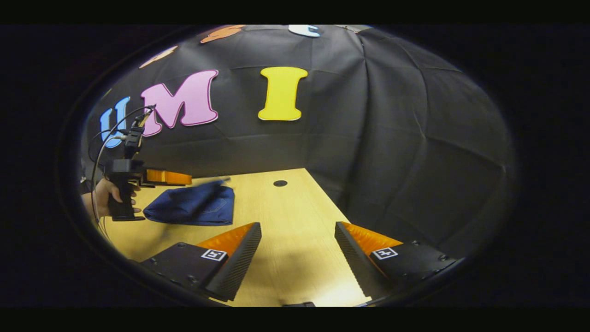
### Would you say the surface at <386, 135> is behind the surface at <338, 261>, depth-wise, from the camera's view?
yep

### How much farther off is the surface at <227, 168> than the table at pixel <286, 216>?
212 mm

### i need the depth for the surface at <204, 139>
512 mm

### Tell me how far into the scene the surface at <233, 190> sits, measured from the camera.
533 mm

